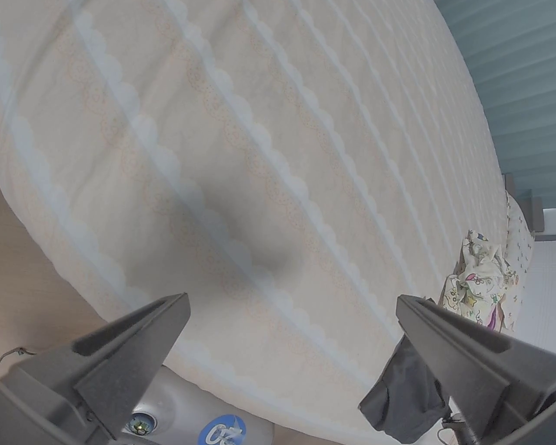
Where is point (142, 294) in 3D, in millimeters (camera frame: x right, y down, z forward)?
(-91, 51, 139)

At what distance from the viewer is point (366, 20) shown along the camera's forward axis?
264 mm

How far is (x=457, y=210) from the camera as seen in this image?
432 millimetres

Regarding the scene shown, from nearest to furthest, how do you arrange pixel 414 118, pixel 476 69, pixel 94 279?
pixel 94 279, pixel 414 118, pixel 476 69

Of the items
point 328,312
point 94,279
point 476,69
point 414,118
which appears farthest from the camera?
point 476,69

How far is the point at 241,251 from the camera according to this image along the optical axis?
0.173 meters

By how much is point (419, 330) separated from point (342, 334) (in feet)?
0.577

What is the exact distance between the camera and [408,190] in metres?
0.303

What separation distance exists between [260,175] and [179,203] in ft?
0.220

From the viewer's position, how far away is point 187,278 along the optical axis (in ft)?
0.504

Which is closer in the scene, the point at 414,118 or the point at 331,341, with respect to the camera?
the point at 331,341

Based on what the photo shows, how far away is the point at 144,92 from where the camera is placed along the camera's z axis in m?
0.130

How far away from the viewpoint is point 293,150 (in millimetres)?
196

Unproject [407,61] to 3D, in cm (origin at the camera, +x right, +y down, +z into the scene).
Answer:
(25.3, -30.7, 32.9)

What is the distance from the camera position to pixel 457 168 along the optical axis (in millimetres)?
443

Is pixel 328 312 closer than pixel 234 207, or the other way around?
pixel 234 207

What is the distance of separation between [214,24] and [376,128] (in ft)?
0.735

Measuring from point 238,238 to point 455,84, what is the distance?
83.1cm

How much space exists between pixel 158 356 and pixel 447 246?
1.658 ft

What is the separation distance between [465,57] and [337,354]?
5.428ft

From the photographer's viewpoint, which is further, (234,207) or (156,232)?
(234,207)

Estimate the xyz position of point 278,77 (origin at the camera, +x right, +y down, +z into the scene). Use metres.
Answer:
(0.000, -0.136, 0.186)

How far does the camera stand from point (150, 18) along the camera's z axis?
0.400 ft
